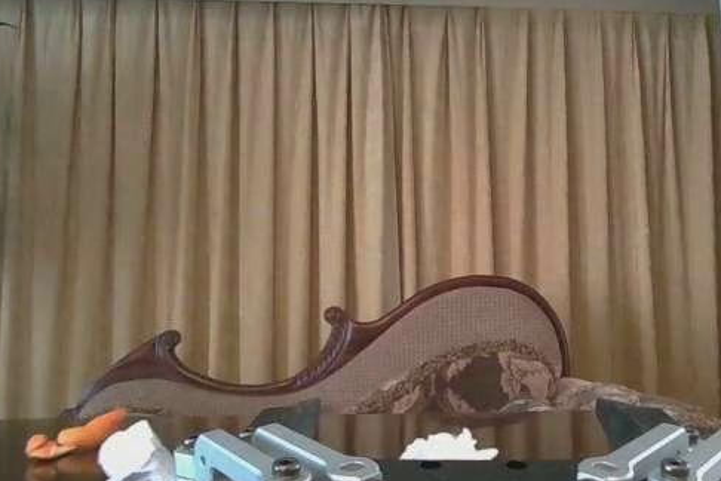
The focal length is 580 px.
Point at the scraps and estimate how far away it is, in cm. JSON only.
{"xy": [134, 455], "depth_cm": 47.7}
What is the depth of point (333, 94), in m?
2.570
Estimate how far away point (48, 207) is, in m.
2.459
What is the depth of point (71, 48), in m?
2.513
